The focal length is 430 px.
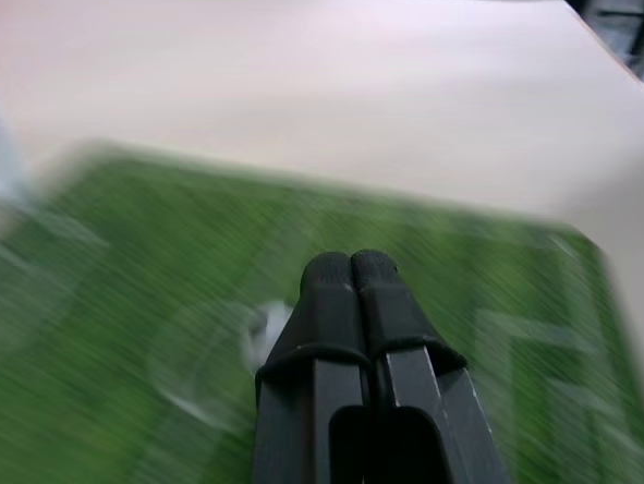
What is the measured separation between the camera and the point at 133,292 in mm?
153

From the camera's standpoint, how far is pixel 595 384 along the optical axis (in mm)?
122

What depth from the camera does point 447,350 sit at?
2.75 inches

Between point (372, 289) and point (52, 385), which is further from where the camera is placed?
point (52, 385)

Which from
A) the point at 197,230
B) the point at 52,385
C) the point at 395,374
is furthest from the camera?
the point at 197,230

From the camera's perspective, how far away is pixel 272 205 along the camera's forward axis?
0.184 m

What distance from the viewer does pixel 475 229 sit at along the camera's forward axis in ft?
0.560

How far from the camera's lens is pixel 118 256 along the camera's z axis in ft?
0.542

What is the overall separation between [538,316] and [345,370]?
0.098 m

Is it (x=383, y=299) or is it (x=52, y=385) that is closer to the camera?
(x=383, y=299)

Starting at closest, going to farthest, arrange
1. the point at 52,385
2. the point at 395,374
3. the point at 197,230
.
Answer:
1. the point at 395,374
2. the point at 52,385
3. the point at 197,230

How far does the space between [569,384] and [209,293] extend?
0.394ft

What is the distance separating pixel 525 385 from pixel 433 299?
4.0 centimetres

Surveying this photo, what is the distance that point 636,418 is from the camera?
4.61 inches

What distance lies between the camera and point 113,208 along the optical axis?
184mm

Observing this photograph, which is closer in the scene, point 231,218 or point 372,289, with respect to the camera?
point 372,289

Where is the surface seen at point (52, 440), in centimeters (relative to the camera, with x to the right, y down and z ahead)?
(-7.5, 5.5, 11.6)

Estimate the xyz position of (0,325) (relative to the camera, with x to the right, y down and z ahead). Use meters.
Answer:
(-0.109, 0.028, 0.143)

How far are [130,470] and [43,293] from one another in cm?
7.7

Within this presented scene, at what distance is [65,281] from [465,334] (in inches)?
5.65

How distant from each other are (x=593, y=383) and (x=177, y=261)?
145 mm

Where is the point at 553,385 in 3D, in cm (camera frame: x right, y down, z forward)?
(7.1, 4.4, 13.1)

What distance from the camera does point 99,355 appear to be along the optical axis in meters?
0.135
